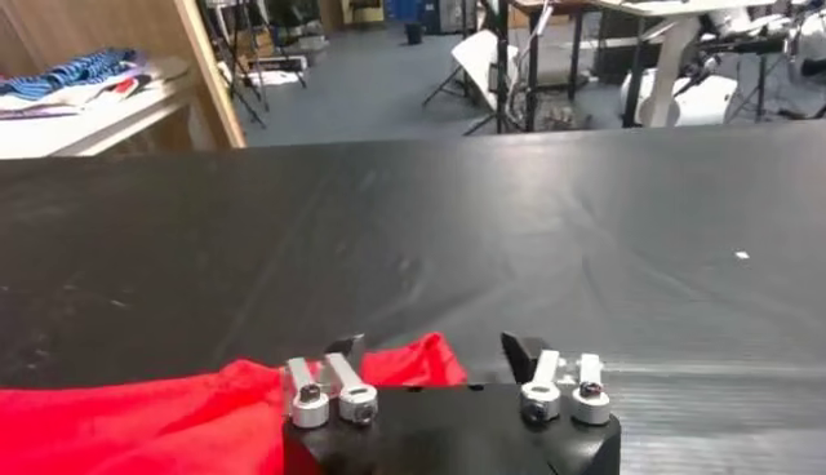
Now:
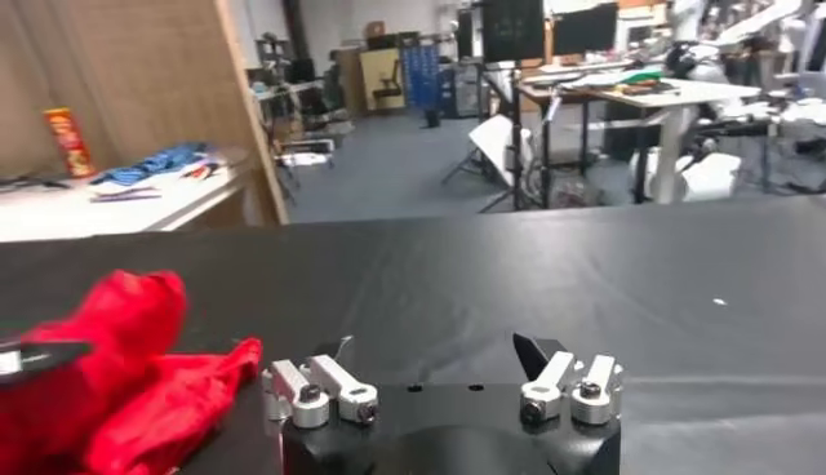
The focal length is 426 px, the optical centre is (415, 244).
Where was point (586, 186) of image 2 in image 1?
[574, 111]
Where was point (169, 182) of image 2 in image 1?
[87, 97]
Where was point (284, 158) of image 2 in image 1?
[251, 76]
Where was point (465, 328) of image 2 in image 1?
[413, 288]
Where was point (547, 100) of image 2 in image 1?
[538, 9]
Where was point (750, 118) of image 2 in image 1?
[764, 31]
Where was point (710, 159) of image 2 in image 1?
[708, 81]
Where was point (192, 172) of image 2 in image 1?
[117, 85]
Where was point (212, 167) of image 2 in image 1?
[142, 79]
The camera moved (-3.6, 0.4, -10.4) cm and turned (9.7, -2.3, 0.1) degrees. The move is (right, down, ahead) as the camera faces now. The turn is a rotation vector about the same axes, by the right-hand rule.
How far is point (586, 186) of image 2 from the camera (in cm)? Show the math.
Same point in image 1: (574, 111)
Lens distortion: small
Corrected for the turn = (574, 111) rotated by (-9.7, 2.3, -0.1) degrees = (587, 185)
Parallax in x = 587 - 586 = 1 px, too small to triangulate
Depth ≈ 288.4 cm
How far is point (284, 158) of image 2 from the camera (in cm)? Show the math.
Same point in image 1: (251, 76)
Lens distortion: small
Corrected for the turn = (251, 76) rotated by (-9.7, 2.3, -0.1) degrees = (278, 157)
Parallax in x = 278 - 284 = -6 px, too small to triangulate
Depth ≈ 455.5 cm
